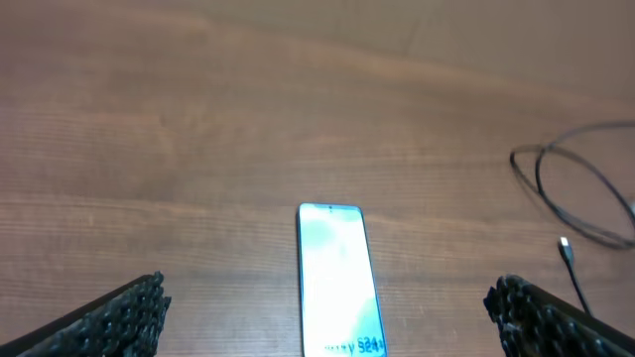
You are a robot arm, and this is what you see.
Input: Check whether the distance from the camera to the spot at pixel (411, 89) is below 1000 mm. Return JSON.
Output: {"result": true}
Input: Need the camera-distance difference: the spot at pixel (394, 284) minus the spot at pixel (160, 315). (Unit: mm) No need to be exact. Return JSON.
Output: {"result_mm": 245}
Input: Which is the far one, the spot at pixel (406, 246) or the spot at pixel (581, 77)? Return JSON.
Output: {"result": "spot at pixel (581, 77)"}
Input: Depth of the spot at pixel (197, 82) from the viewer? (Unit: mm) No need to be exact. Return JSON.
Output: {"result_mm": 443}
